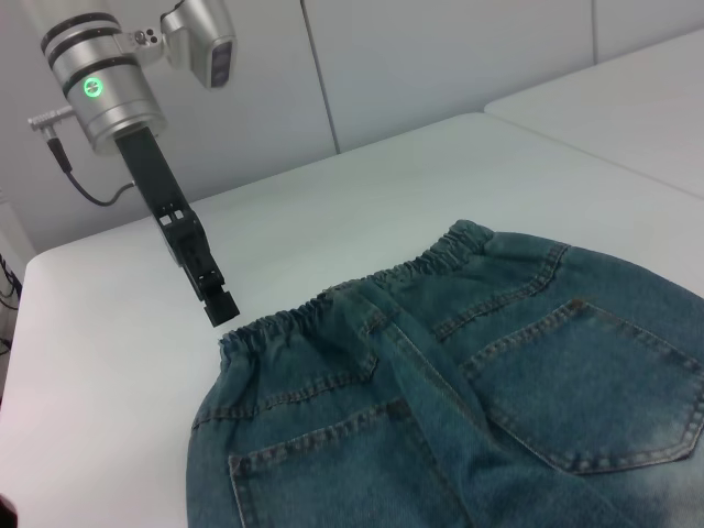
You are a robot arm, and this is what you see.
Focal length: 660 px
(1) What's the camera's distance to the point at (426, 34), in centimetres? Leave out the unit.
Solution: 83.4
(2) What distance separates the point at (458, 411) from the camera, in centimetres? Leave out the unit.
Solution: 37.2
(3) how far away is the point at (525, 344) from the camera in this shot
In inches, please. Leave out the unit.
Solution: 16.9
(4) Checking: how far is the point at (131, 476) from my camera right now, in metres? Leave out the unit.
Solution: 0.418
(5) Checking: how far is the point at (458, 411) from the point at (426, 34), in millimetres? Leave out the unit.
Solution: 592
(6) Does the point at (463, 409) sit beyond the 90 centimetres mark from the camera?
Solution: no
